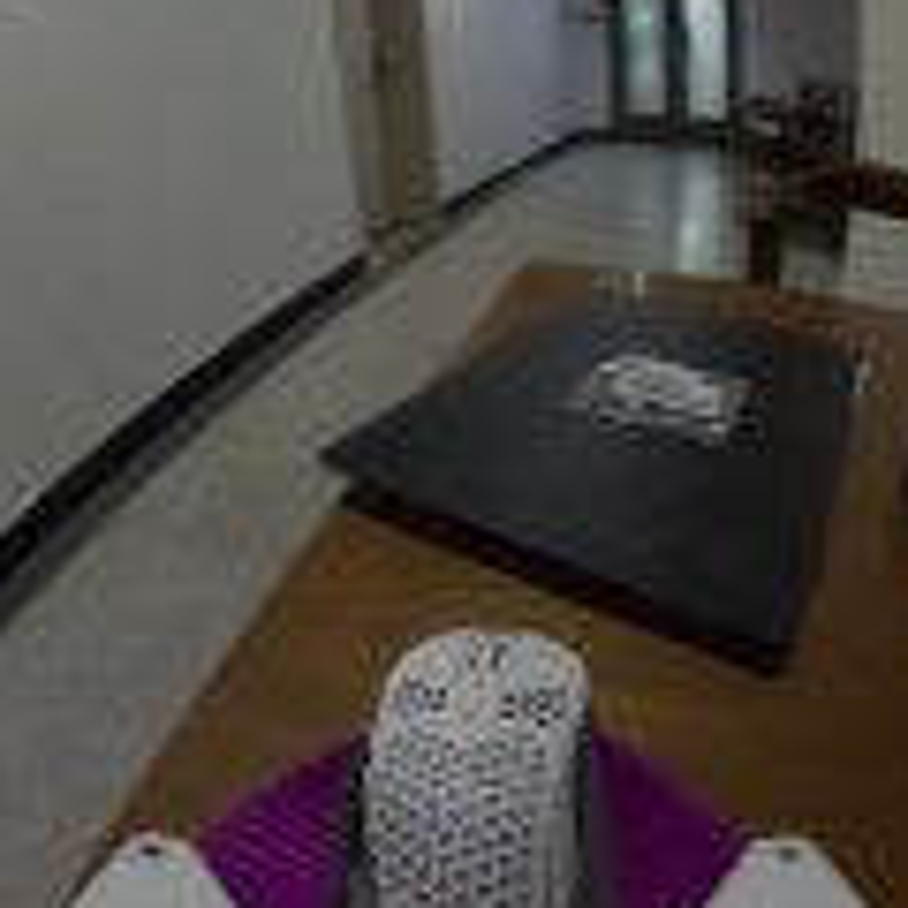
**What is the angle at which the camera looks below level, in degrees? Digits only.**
33

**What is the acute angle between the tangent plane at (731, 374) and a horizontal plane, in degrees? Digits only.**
3

